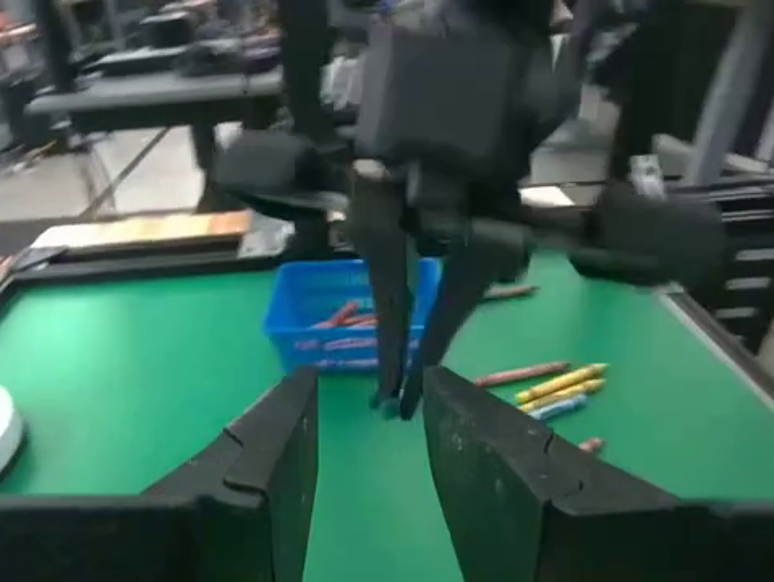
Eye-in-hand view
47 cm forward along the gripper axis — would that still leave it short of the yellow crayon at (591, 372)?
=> No
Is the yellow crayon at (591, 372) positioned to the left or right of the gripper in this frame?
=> Right
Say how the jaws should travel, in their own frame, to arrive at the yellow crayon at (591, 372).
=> Right: 20.7 cm, down: 14.8 cm and forward: 28.4 cm
